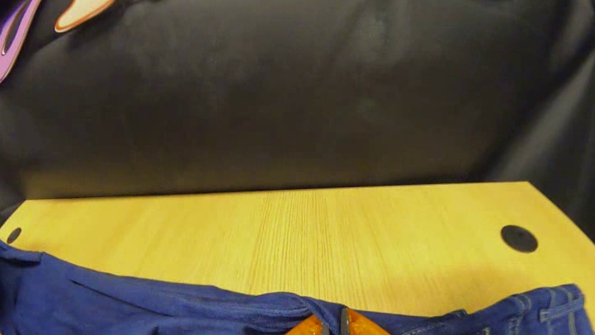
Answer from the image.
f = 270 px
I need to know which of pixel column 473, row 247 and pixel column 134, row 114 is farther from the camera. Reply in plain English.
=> Depth comparison of pixel column 473, row 247 and pixel column 134, row 114: the farther is pixel column 134, row 114.
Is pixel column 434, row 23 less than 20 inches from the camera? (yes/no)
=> Yes
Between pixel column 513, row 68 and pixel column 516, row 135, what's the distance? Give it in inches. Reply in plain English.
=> Pixel column 516, row 135 lies at a distance from pixel column 513, row 68 of about 5.7 inches.
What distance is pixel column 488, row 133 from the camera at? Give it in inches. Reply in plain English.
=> The z-distance from the camera to pixel column 488, row 133 is 13.3 inches.
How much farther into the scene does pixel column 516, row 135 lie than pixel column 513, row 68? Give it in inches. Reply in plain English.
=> The depth offset of pixel column 516, row 135 relative to pixel column 513, row 68 is 2.6 inches.
